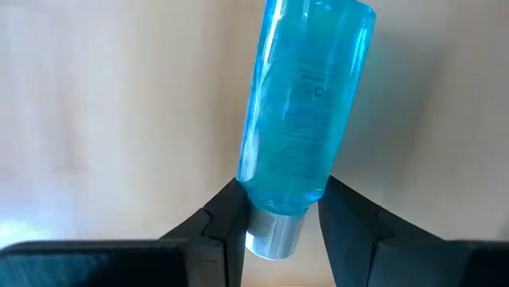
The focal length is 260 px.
What horizontal-and-vertical displacement aligns the gripper with the teal tube seen at (x=306, y=119) (centimeters)?
right 1 centimetre and up 4 centimetres

